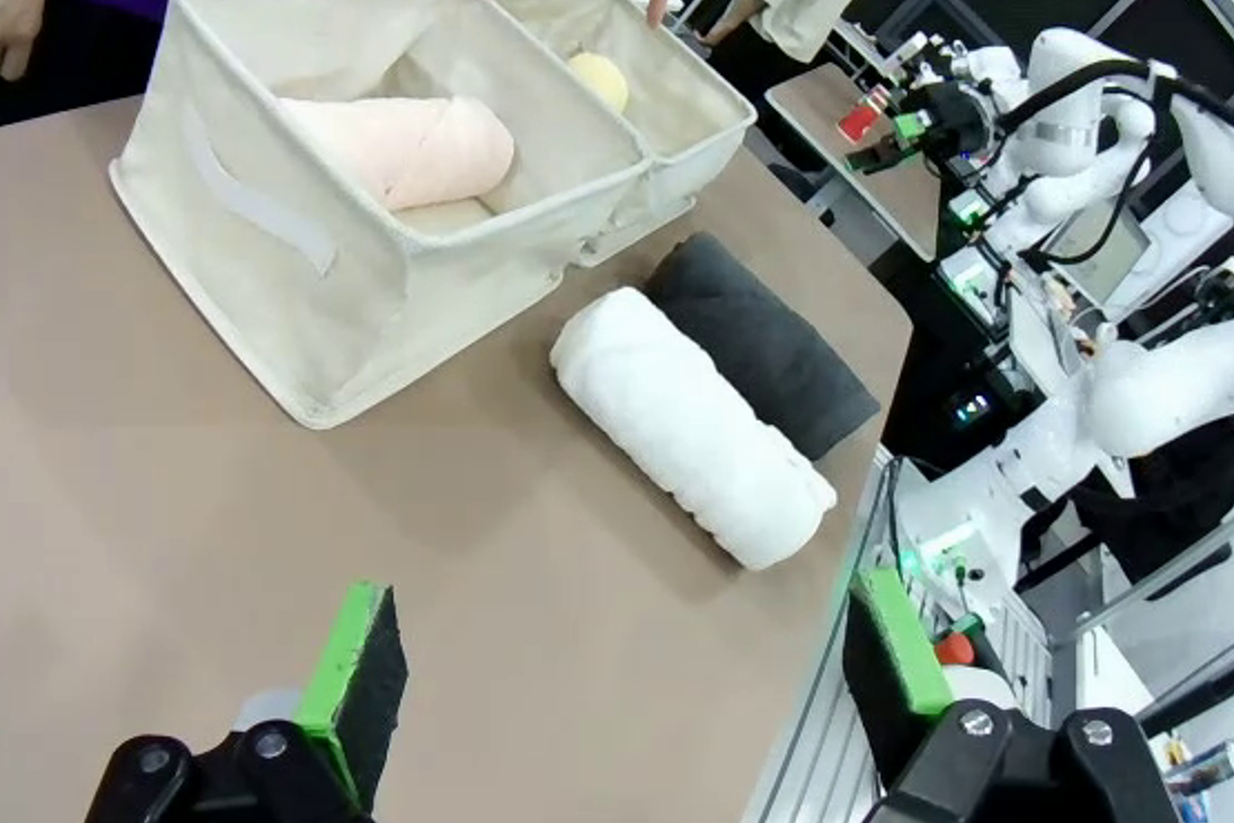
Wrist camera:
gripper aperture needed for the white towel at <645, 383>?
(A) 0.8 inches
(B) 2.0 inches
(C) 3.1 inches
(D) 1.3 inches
(C) 3.1 inches
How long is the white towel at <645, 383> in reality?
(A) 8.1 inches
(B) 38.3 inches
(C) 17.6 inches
(A) 8.1 inches
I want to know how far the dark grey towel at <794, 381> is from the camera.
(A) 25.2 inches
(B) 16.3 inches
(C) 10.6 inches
(A) 25.2 inches
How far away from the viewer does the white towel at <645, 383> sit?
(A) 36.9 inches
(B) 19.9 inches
(B) 19.9 inches
